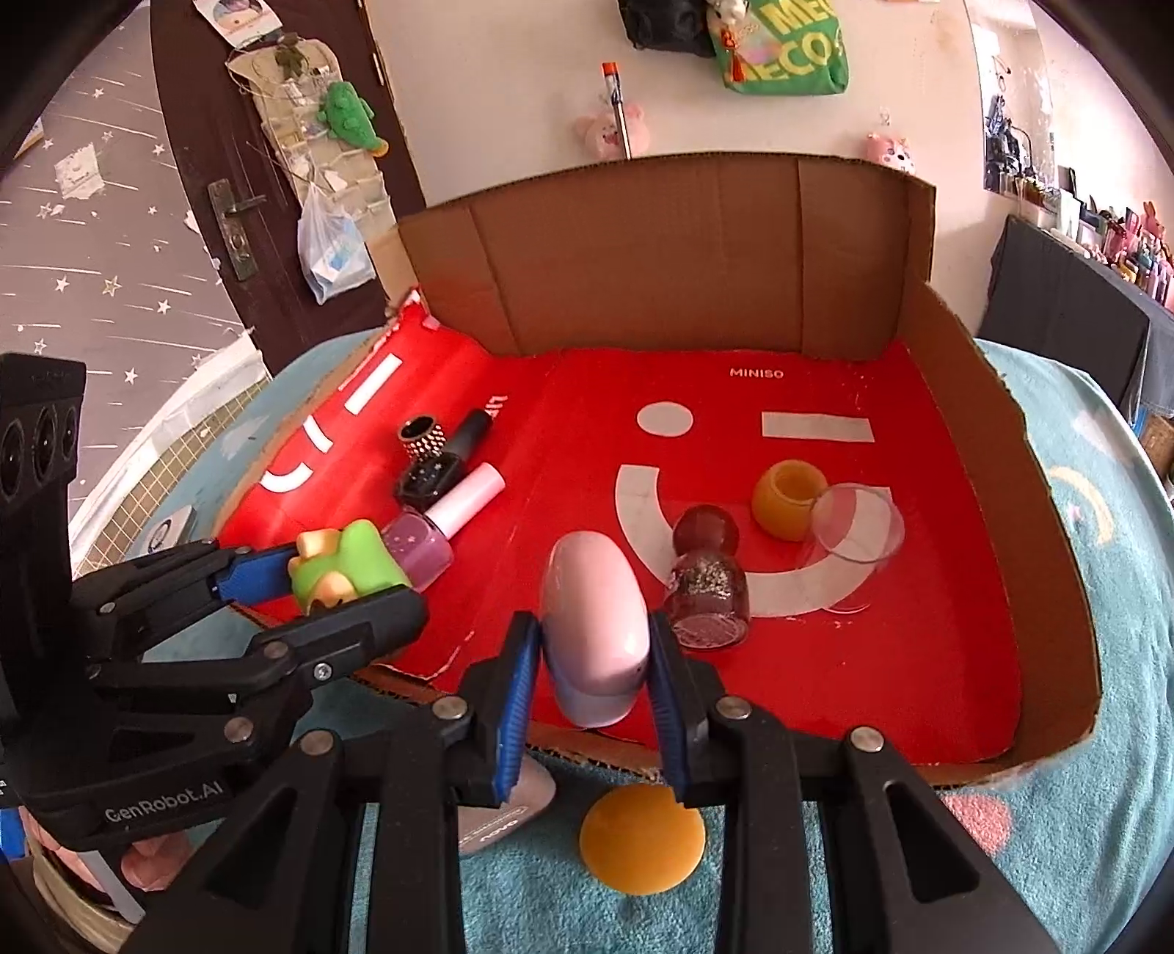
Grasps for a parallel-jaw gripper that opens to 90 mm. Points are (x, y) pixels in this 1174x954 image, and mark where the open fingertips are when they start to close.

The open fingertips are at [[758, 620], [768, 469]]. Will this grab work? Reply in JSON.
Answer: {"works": false, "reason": "slips"}

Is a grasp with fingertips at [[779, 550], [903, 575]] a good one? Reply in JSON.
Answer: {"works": true}

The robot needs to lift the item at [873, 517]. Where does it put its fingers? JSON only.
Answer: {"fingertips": [[765, 586], [908, 527]]}

